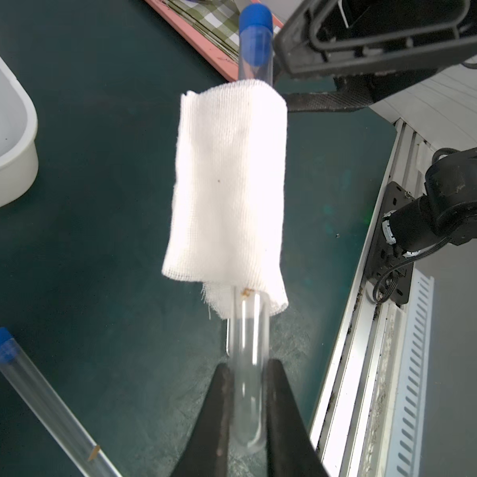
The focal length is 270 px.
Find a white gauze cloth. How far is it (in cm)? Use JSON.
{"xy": [234, 231], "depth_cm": 9.1}
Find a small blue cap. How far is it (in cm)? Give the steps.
Pixel: (255, 15)
Endpoints: (239, 18), (272, 16)
Span in pixels = √((272 - 239)² + (18 - 16)²) = 33 px
Real span ≈ 1.3 cm
Depth = focal length · real span / span in pixels = 270 · 1.3 / 33 = 10.6 cm
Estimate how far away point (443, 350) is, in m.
0.36
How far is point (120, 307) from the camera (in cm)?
23.2
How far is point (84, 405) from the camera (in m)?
0.20
